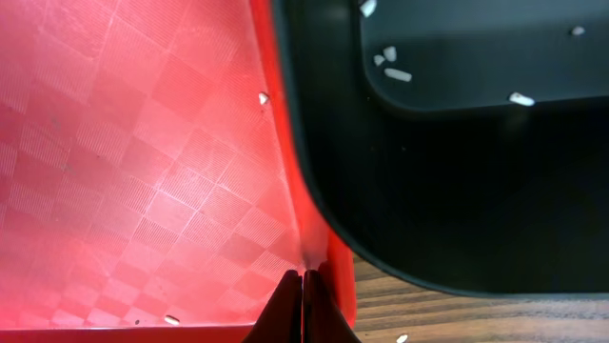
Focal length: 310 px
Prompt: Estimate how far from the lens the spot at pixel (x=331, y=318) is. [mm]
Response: 63 mm

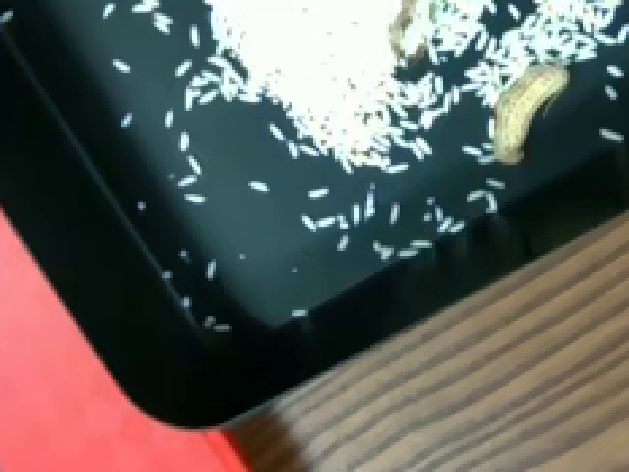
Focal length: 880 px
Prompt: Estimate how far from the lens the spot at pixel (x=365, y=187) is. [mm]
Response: 281 mm

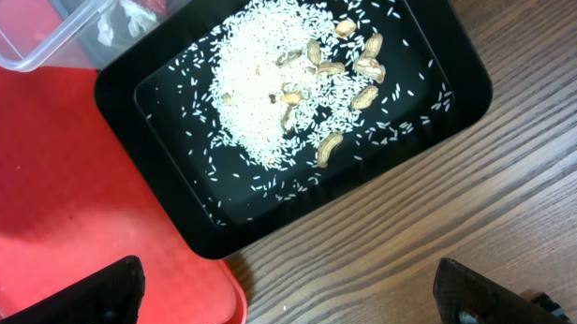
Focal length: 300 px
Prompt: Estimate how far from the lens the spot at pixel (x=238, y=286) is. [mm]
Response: 293 mm

